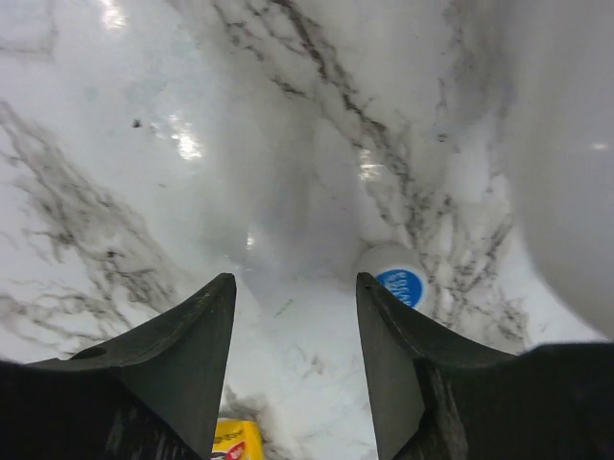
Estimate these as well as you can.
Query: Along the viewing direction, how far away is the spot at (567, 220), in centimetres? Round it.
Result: Around 16 centimetres
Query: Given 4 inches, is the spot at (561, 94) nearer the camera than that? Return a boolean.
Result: False
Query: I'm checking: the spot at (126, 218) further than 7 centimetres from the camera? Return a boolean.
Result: True
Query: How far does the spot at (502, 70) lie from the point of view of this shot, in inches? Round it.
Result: Around 5 inches
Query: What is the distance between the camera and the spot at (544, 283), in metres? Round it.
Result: Around 0.18 metres
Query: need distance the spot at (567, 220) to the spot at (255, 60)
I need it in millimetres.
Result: Around 144 millimetres
